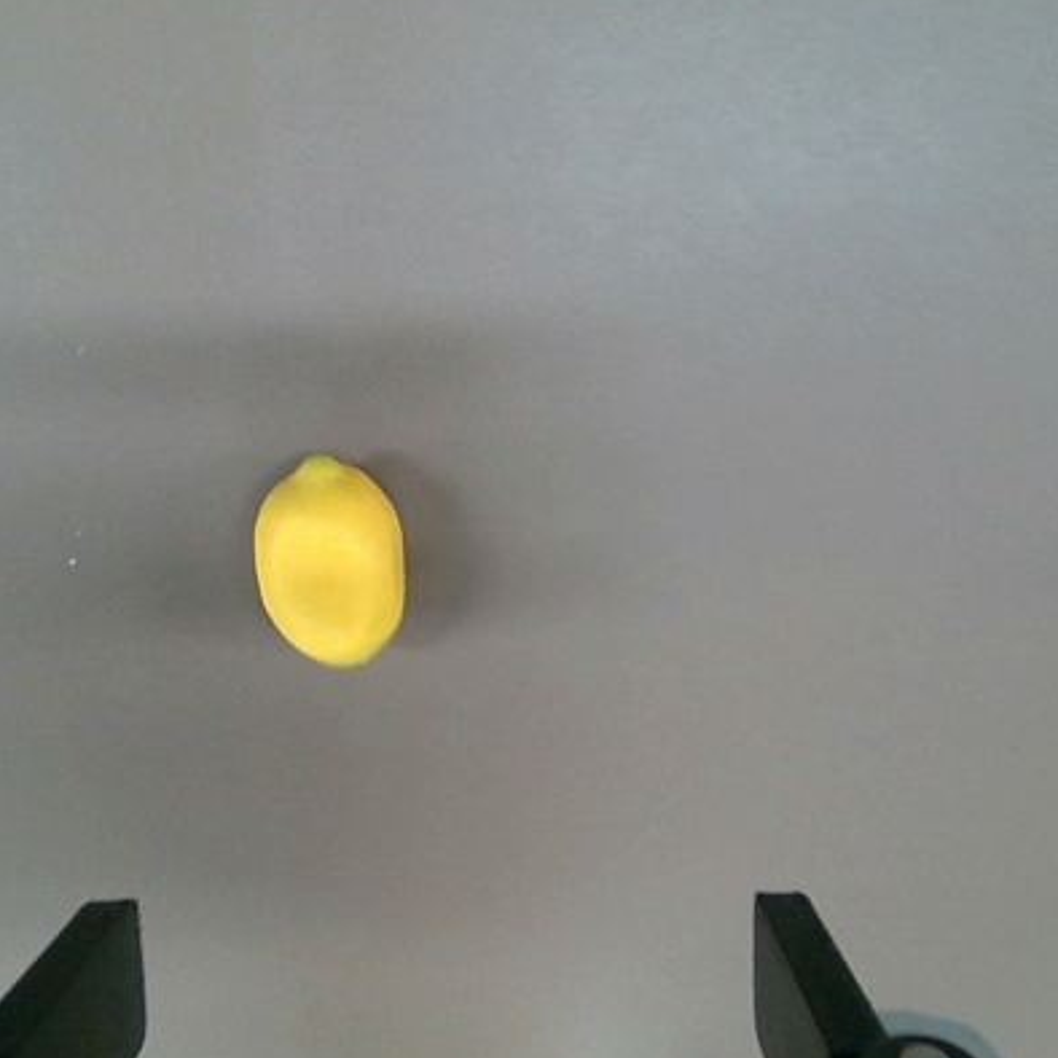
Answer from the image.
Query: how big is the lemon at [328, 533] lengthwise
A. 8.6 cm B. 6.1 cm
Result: A.
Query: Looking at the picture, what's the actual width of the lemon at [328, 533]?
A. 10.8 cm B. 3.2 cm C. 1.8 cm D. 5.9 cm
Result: D.
